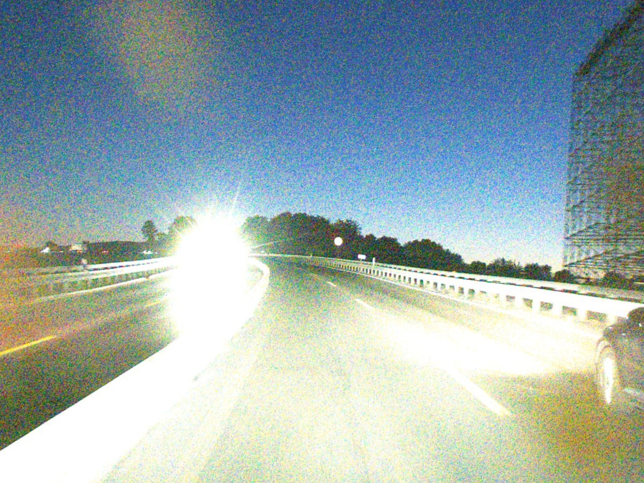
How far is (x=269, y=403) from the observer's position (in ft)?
29.6

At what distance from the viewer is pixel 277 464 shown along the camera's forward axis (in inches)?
254

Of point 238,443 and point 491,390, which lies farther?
point 491,390

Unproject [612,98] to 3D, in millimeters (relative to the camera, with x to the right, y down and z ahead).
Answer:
(17927, -8438, 53907)

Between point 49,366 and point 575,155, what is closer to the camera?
point 49,366

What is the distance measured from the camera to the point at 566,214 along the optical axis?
217 feet

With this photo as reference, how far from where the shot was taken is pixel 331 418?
8235 millimetres

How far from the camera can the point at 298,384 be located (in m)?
10.4

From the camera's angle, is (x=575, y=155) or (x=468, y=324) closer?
(x=468, y=324)

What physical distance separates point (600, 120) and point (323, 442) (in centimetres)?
5304

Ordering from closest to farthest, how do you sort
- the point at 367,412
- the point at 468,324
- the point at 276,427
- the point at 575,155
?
the point at 276,427 < the point at 367,412 < the point at 468,324 < the point at 575,155

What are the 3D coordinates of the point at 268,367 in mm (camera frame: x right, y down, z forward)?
(-724, 1617, 11896)

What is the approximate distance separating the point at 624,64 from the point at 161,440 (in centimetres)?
5210

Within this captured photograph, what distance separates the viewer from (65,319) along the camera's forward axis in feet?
66.5

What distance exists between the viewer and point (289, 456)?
6661 millimetres

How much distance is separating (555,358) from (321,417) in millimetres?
6137

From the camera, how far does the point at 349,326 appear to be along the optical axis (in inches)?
729

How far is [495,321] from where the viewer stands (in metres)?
20.7

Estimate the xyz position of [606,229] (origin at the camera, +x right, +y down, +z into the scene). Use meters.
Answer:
(17.39, -0.72, 53.26)

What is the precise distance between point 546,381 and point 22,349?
801 cm

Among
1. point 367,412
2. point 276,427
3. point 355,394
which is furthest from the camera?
point 355,394

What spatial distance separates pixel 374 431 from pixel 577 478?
198cm

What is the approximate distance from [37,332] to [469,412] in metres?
10.8
